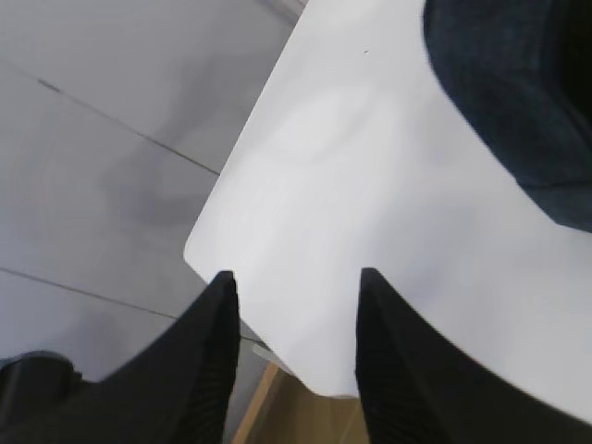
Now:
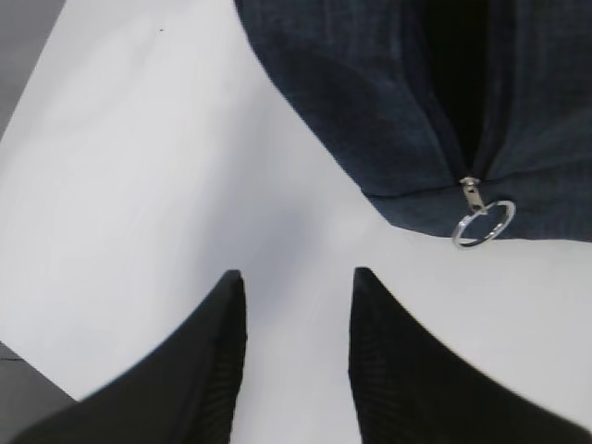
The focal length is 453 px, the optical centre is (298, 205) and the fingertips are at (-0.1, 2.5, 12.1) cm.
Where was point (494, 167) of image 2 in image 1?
out of view
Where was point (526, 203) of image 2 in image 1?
out of view
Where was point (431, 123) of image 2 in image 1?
[571, 120]
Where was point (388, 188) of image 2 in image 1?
[539, 178]
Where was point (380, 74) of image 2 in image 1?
[524, 81]
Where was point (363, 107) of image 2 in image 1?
[513, 109]
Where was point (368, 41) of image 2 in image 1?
[515, 57]
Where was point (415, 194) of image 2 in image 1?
[564, 186]
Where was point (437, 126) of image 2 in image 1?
[576, 122]
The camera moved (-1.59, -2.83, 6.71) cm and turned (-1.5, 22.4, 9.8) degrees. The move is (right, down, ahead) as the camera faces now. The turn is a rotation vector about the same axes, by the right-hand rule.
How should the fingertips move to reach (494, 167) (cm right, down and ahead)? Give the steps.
Match in image 1: out of view, so can't triangulate
Depth: about 15.7 cm
Right of the camera = (x - centre x) * depth / focal length = (494 - 298) * 15.7 / 453 = 6.8 cm
Down from the camera = (y - centre y) * depth / focal length = (167 - 205) * 15.7 / 453 = -1.3 cm
From the fingertips = (right, down, depth) - fingertips = (6.8, -1.3, 15.7) - (-0.1, 2.5, 12.1) = (6.9, -3.8, 3.6) cm
If I closed now, would that point be between the fingertips? no
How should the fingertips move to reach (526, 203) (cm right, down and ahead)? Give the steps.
Match in image 1: out of view, so can't triangulate
Depth: about 19.4 cm
Right of the camera = (x - centre x) * depth / focal length = (526 - 298) * 19.4 / 453 = 9.8 cm
Down from the camera = (y - centre y) * depth / focal length = (203 - 205) * 19.4 / 453 = -0.1 cm
From the fingertips = (right, down, depth) - fingertips = (9.8, -0.1, 19.4) - (-0.1, 2.5, 12.1) = (9.9, -2.6, 7.3) cm
If I closed now, would that point be between the fingertips? no
